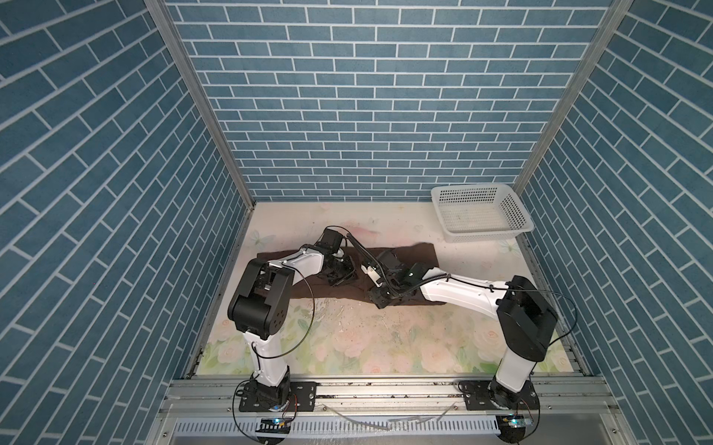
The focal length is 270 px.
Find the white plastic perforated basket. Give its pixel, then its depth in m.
(470, 213), 1.200 m
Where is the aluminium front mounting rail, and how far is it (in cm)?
(215, 397), 76.6 cm
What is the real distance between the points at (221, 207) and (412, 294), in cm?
81.6
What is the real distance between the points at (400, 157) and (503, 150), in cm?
40.4
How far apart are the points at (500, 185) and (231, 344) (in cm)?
117.4
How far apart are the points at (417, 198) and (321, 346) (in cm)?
75.5
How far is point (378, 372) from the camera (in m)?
0.80
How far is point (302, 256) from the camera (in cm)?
65.1
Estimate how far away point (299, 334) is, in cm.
86.6
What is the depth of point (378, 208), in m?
1.23
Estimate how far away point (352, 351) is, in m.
0.83
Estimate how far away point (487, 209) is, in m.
1.21
